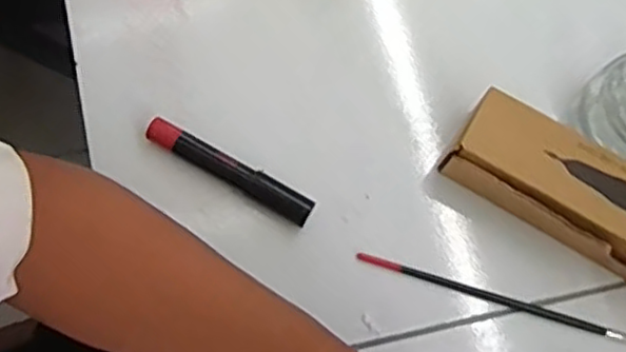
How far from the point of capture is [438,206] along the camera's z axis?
433 mm

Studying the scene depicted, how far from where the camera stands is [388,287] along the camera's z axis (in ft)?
1.367

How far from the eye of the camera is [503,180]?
1.327 ft

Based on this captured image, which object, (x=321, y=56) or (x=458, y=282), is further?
(x=321, y=56)

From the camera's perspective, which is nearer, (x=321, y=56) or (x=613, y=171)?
(x=613, y=171)

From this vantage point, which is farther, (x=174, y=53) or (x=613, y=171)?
(x=174, y=53)

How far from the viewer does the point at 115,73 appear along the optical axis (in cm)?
44.4

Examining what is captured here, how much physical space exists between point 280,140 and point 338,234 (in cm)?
6.8

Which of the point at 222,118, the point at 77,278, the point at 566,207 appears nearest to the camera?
the point at 77,278

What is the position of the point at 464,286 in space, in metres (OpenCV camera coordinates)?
(0.084, 0.062, 0.416)

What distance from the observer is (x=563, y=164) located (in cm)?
40.5

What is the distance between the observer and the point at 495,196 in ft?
1.352

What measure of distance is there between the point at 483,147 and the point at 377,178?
0.066 m

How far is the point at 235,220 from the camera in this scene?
0.426m

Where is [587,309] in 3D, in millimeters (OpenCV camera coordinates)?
(154, 75, 423)

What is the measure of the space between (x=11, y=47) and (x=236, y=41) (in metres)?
0.868

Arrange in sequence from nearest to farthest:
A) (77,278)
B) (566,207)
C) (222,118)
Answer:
(77,278), (566,207), (222,118)

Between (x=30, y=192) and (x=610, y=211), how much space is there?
305mm

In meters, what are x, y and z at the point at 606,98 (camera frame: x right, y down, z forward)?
(0.177, -0.047, 0.448)

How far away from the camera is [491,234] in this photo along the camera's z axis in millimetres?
435

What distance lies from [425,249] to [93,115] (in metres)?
0.214

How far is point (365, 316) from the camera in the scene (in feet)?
1.353

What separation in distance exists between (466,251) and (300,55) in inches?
6.17
